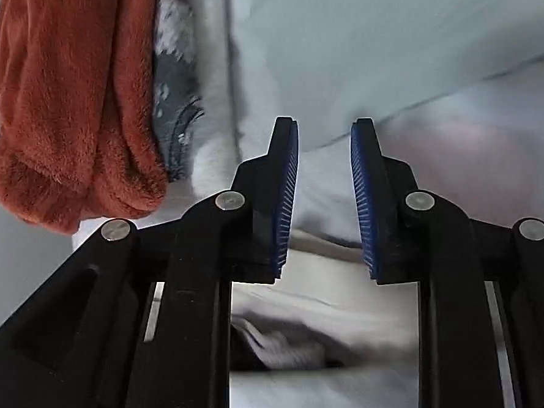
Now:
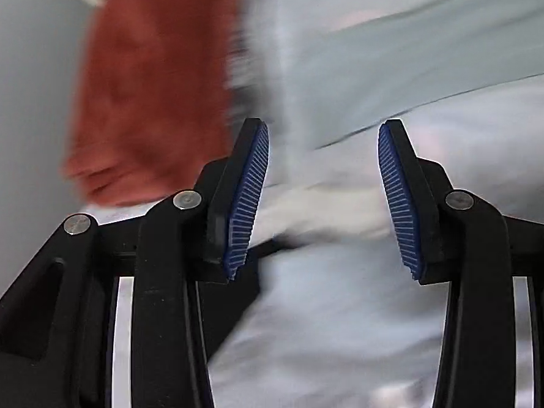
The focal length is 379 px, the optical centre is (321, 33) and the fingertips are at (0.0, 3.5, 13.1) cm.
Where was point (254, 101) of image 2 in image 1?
[199, 70]
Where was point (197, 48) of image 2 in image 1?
out of view
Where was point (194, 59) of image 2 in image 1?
[101, 14]
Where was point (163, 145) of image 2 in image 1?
[53, 157]
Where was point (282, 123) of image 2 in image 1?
[238, 102]
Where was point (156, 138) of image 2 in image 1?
[45, 147]
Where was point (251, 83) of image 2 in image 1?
[188, 41]
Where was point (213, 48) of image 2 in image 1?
out of view
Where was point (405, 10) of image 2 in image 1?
out of view
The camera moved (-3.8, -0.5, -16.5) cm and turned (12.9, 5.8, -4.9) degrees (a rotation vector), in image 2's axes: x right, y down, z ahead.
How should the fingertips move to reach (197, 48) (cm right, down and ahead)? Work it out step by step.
Same point in image 1: out of view, so can't triangulate
Depth ≈ 35.2 cm
Right of the camera ≈ -11.9 cm
Down from the camera ≈ 1.4 cm
Offset = (right, down, depth) - fingertips = (-11.9, 1.4, 35.2) - (0.0, 3.5, 13.1) = (-11.9, -2.1, 22.1) cm
Between the fingers? no
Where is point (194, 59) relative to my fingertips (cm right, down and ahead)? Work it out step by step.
Same point in image 1: (101, 14)
Lens distortion: too large to triangulate
Depth ≈ 34.5 cm
Right of the camera ≈ -12.0 cm
Down from the camera ≈ 2.4 cm
Offset = (right, down, depth) - fingertips = (-12.0, 2.4, 34.5) - (0.0, 3.5, 13.1) = (-12.0, -1.1, 21.4) cm
Between the fingers? no
